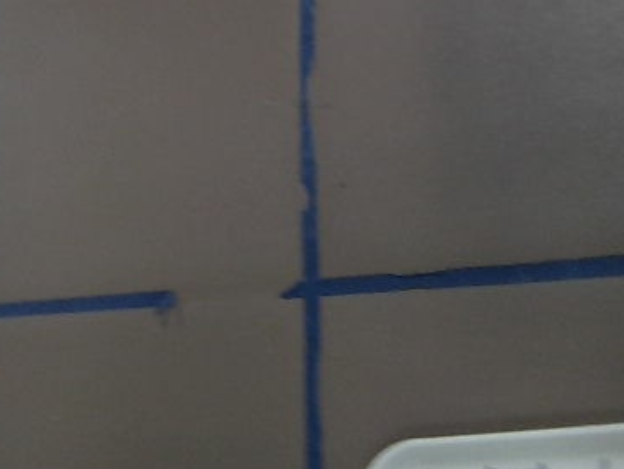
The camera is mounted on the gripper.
**Question:** What's the depth to the surface at column 67, row 74?
(A) 12.0 inches (B) 22.2 inches
**Answer:** B

**Question:** how much farther is the surface at column 105, row 423 compared to the surface at column 568, row 404
(A) 12.1 inches (B) 2.1 inches (C) 3.8 inches (D) 6.8 inches
**Answer:** C

**Question:** How far does the camera sit from the surface at column 409, row 249?
(A) 35.2 inches (B) 3.9 inches (C) 8.1 inches (D) 16.9 inches
**Answer:** D

**Question:** Is the surface at column 353, row 298 further away from the camera than the surface at column 188, row 67?
(A) No (B) Yes
**Answer:** A

